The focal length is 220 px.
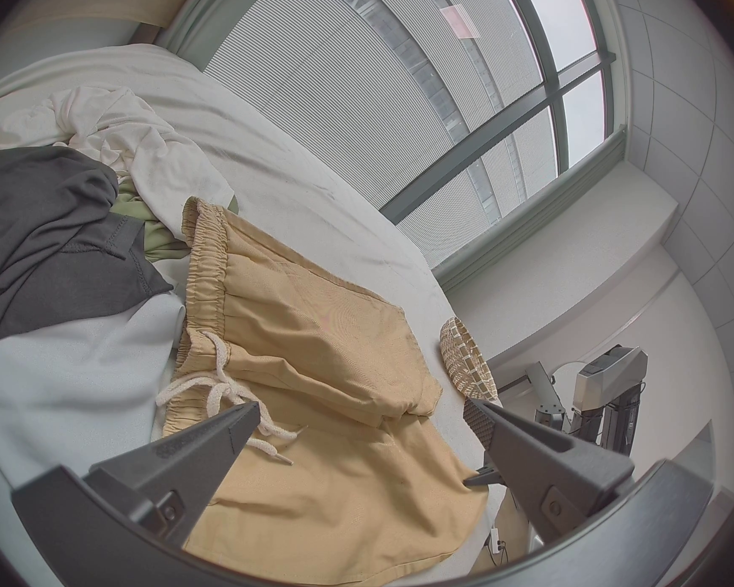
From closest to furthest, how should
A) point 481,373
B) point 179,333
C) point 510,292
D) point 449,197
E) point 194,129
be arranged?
point 179,333 → point 194,129 → point 481,373 → point 449,197 → point 510,292

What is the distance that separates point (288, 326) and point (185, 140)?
0.29 metres

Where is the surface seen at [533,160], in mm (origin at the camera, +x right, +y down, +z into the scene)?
(1321, -1036, 1309)

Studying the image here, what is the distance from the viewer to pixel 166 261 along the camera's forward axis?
162 millimetres

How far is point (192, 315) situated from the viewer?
133mm

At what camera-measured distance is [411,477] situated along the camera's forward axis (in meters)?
0.21

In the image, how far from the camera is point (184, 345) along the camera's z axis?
133mm

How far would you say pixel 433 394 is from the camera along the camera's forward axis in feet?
1.25

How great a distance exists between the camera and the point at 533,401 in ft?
6.13

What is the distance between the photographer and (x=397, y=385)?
24.5 cm

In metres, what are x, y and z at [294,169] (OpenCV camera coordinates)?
(-0.205, -0.358, 0.559)

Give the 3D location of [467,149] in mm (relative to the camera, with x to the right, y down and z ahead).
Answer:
(648, -919, 1180)

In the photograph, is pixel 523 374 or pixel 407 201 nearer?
pixel 407 201

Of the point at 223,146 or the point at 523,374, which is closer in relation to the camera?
the point at 223,146

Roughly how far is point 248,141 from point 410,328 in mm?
605

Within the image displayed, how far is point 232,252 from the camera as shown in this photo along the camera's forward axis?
0.543 ft

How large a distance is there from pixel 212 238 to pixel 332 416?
0.20 metres

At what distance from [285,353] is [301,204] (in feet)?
1.27

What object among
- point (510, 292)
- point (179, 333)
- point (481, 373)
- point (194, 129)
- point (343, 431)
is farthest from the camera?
point (510, 292)

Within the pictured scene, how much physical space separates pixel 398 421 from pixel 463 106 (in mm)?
1601

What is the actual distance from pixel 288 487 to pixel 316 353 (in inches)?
4.49

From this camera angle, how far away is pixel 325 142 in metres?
1.01

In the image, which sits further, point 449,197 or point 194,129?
point 449,197
